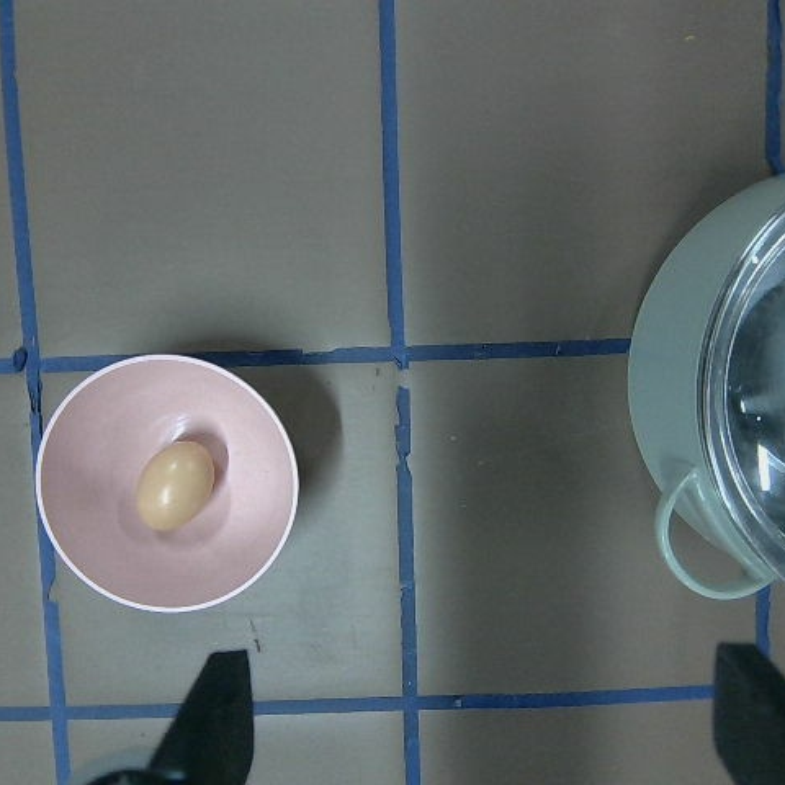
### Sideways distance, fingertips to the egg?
left: 16 cm

